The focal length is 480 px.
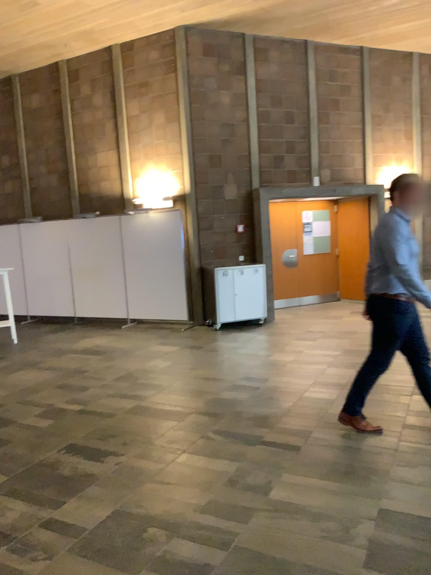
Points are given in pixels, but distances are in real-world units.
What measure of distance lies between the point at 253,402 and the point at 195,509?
1.70 metres

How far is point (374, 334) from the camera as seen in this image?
3.39 m

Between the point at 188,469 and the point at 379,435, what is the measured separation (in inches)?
54.7

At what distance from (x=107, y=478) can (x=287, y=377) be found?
2341mm

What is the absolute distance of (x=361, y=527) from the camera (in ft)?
7.93

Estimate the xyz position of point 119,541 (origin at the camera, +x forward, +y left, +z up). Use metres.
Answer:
(2.43, 0.49, -1.29)

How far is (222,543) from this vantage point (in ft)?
7.74

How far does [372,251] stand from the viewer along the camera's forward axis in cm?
333

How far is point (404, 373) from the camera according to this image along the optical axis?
4.38 meters

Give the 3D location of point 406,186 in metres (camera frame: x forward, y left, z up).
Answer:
(3.22, -1.28, 0.67)

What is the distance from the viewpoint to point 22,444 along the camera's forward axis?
367cm

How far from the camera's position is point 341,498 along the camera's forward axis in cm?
268

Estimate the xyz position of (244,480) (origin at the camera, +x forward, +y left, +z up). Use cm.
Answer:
(293, -17, -119)

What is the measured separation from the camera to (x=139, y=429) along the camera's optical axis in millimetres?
3805

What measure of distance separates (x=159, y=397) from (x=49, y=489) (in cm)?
162

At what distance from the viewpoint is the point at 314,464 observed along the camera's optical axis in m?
3.08
